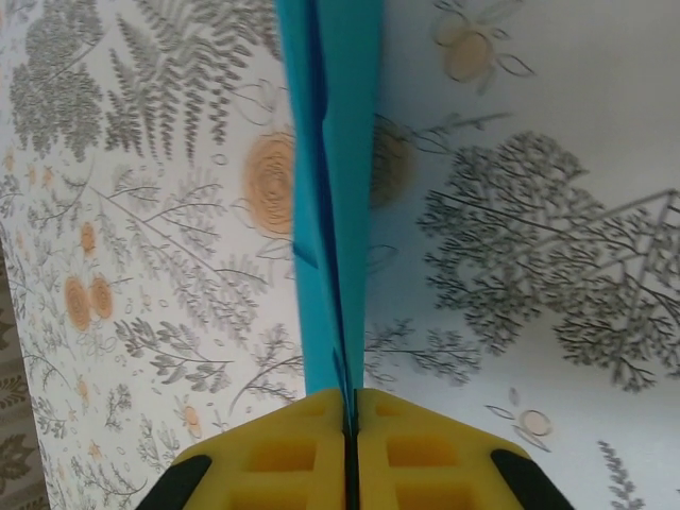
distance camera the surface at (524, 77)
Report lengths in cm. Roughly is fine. Estimated at 10 cm.
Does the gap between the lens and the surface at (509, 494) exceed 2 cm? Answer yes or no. yes
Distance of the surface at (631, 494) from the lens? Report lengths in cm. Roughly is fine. I'd say 10 cm.
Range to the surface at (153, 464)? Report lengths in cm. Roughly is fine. Maybe 25 cm.
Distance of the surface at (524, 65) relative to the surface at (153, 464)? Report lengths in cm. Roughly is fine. That's roughly 28 cm.
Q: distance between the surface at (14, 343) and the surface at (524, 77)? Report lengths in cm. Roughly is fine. roughly 54 cm
